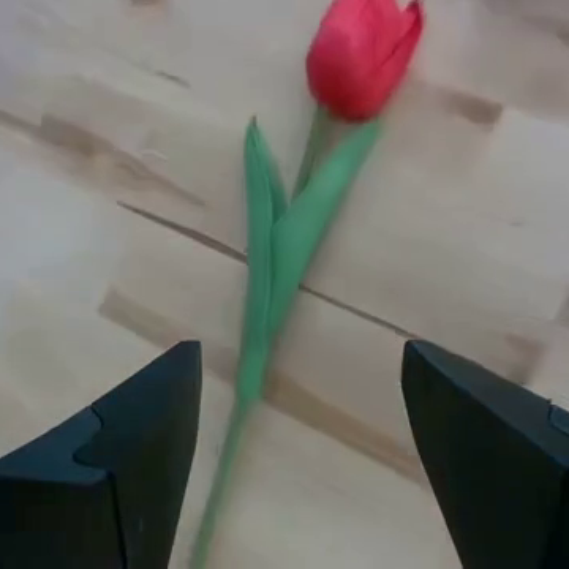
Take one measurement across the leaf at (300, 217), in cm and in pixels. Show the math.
Real size ≈ 1.6 cm
Endpoints: (287, 210), (325, 230)
Apparent size = √((325 - 287)² + (230 - 210)²) = 43 px
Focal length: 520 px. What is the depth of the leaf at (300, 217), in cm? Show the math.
Distance = focal length · real size / apparent size = 520 · 1.6 / 43 = 19.3 cm
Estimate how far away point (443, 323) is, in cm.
17.9
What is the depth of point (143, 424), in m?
0.068
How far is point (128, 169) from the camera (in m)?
0.214
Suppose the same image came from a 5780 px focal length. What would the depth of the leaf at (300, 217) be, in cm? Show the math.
Distance = focal length · real size / apparent size = 5780 · 1.6 / 43 = 215.1 cm
